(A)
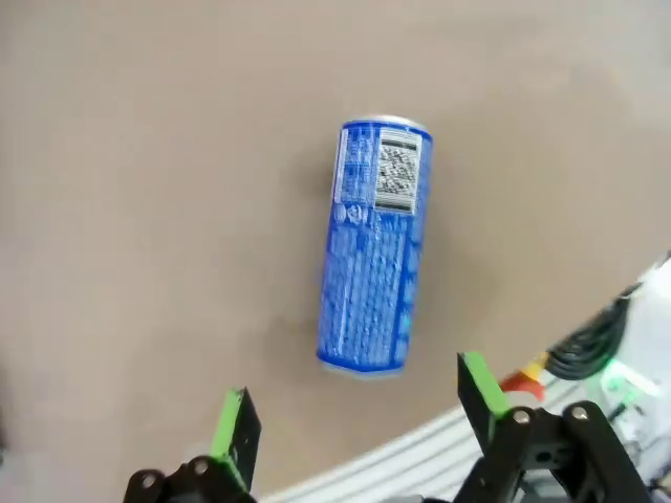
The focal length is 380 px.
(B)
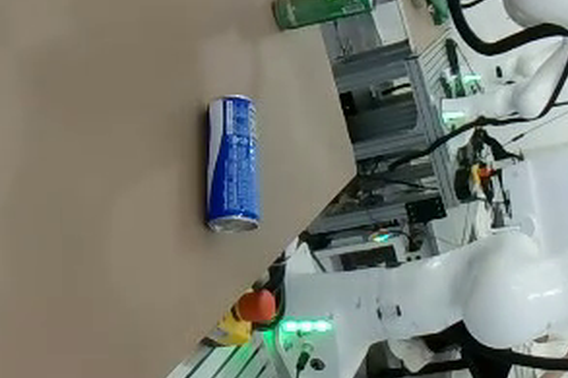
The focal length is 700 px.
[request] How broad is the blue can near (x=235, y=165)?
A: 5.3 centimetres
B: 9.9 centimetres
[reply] A
